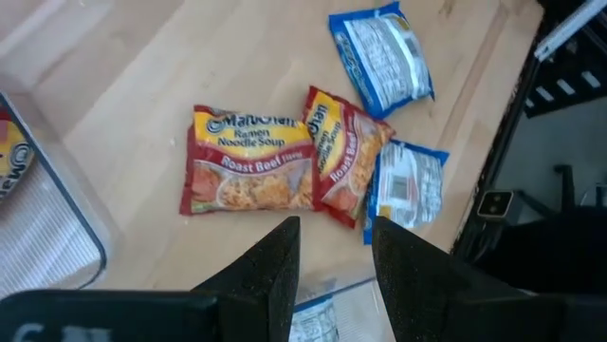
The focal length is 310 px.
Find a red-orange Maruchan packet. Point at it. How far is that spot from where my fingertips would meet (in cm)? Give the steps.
Where the fingertips would meet: pixel (334, 227), depth ≈ 11.0 cm
Red-orange Maruchan packet: pixel (251, 172), depth ≈ 30.9 cm
Forward = object depth − fingertip depth = 30.9 − 11.0 = 19.9 cm
Right of the fingertips ≈ -6.5 cm
Down from the fingertips ≈ -2.1 cm
Straight-line distance = √(forward² + right² + down²) = √(19.9² + (-6.5)² + (-2.1)²) = 21.0 cm
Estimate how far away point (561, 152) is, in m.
1.856
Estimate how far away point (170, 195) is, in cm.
32.2
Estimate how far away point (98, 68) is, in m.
0.312
